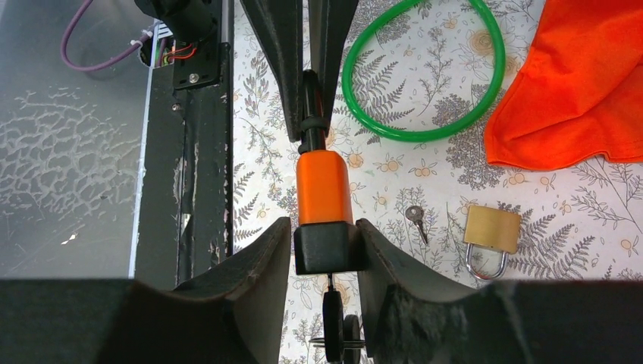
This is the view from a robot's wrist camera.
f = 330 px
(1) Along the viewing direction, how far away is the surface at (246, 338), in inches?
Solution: Approx. 2.7 inches.
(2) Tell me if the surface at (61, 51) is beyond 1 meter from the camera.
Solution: No.
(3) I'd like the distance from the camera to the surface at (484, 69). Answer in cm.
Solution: Approx. 39.0 centimeters.
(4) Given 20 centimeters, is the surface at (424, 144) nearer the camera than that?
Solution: No.
